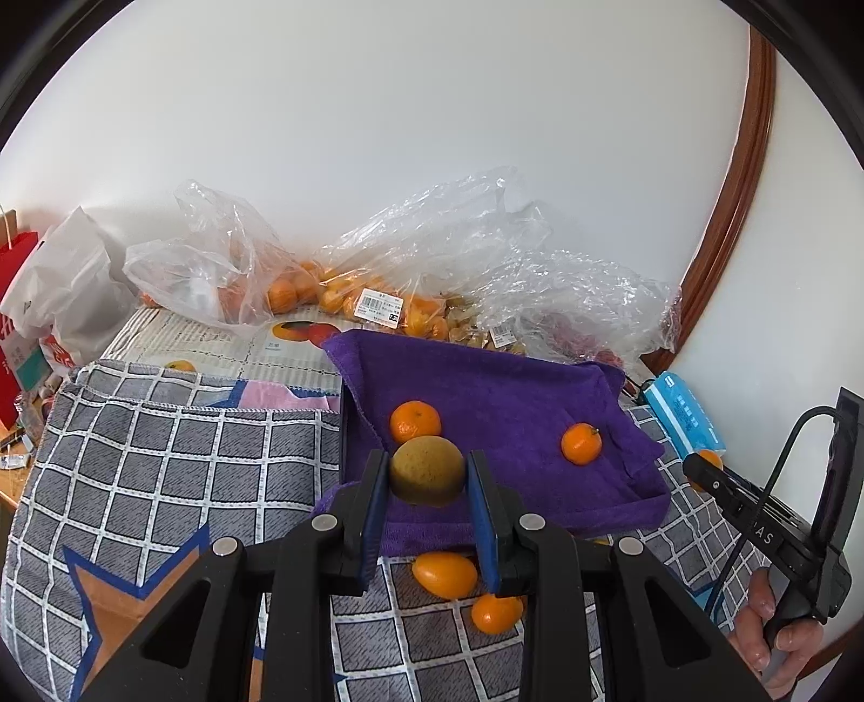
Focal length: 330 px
Based on the image, is the dull yellowish-brown round fruit at pixel (427, 468) more than 0.047 m across?
[A] Yes
[B] No
-> B
Which way does the dull yellowish-brown round fruit at pixel (427, 468) need to move relative to the camera to reach the purple towel at pixel (508, 405), farther or closer?
[A] closer
[B] farther
-> B
